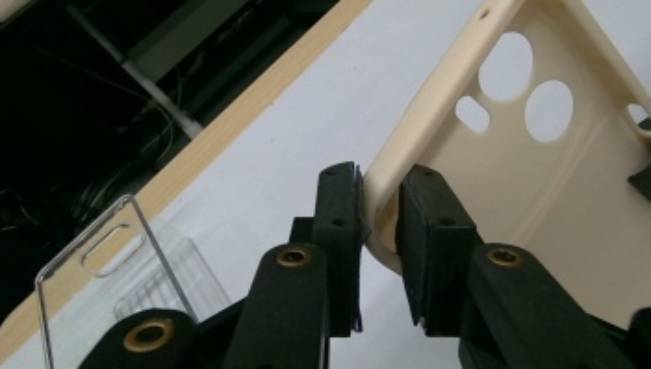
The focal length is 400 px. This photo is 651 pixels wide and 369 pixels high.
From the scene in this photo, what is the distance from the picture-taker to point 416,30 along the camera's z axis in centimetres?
41.3

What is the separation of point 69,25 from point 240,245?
156.7cm

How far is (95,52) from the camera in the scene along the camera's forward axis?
1.615m

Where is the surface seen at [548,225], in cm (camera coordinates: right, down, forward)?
(6.7, 1.2, 11.6)

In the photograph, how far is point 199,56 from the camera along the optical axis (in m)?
2.088

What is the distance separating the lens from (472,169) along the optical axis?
0.103 metres

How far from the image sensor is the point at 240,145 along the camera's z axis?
43.5 centimetres

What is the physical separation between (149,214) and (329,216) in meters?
0.415

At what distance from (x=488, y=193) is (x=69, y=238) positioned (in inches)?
72.09

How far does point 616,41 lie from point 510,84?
0.268 feet

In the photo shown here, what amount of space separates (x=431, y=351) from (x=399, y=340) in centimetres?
2.1

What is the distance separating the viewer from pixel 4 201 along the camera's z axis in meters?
1.607

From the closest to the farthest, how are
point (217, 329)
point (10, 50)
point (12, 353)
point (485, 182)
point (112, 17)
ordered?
1. point (217, 329)
2. point (485, 182)
3. point (12, 353)
4. point (10, 50)
5. point (112, 17)

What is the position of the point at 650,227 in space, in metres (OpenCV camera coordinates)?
(0.116, 0.015, 0.134)

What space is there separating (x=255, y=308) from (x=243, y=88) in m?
1.770

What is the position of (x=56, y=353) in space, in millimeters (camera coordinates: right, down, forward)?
(-245, 155, 377)

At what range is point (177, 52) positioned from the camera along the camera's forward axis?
1.621 metres

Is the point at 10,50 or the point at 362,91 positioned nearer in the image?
the point at 362,91

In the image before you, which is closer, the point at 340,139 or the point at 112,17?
the point at 340,139

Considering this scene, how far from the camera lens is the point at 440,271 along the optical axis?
0.250ft

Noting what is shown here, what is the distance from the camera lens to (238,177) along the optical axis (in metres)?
0.406

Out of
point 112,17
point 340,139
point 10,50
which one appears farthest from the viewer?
point 112,17

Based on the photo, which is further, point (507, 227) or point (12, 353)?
point (12, 353)
